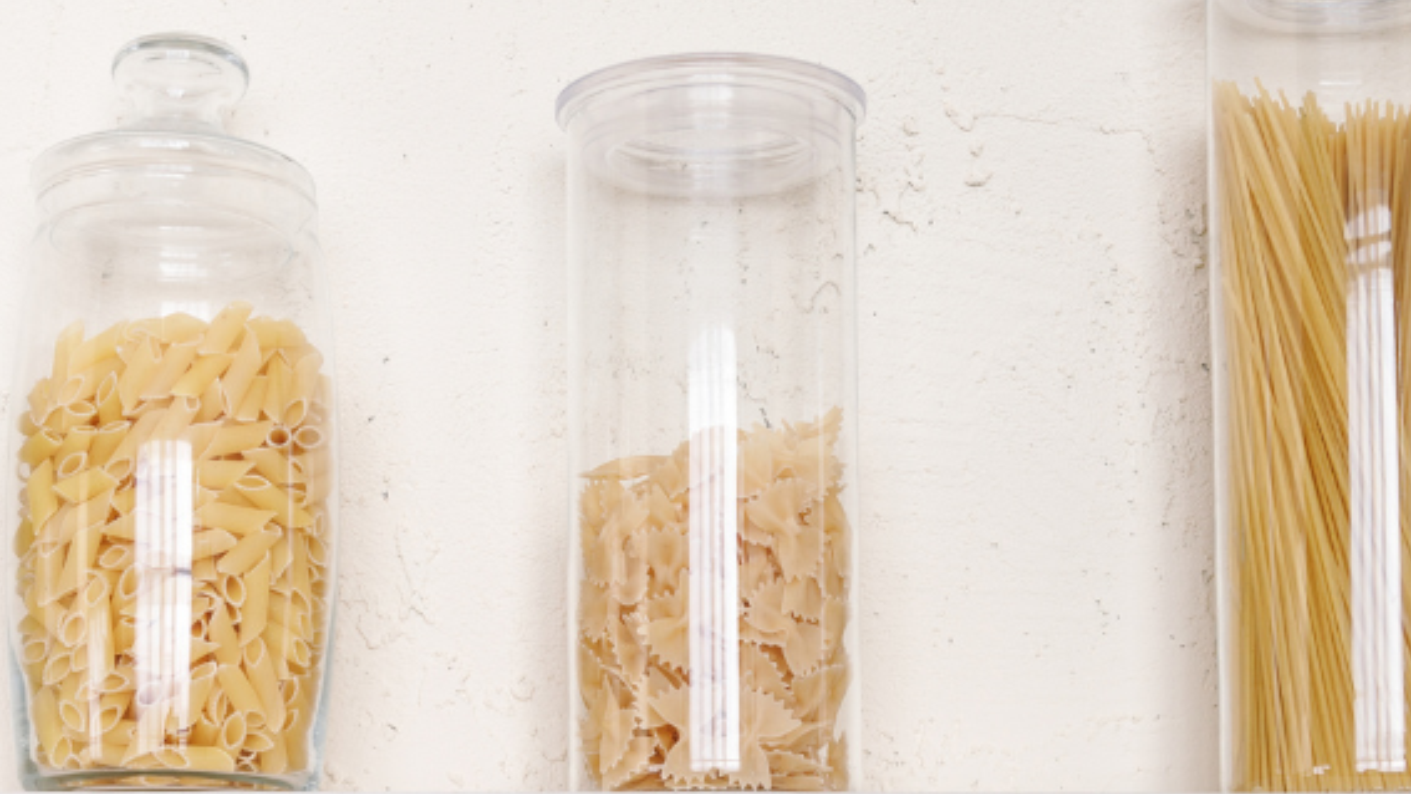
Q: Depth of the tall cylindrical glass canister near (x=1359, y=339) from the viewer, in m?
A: 1.19
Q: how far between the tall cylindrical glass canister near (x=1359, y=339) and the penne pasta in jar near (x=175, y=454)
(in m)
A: 0.41
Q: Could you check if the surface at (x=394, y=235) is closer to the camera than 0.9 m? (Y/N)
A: N
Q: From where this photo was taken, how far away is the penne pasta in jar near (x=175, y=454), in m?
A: 1.18
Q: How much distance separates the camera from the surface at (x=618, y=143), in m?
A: 1.25
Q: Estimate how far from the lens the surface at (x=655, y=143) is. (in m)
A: 1.25
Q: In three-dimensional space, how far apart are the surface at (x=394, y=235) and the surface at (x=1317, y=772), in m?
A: 0.40
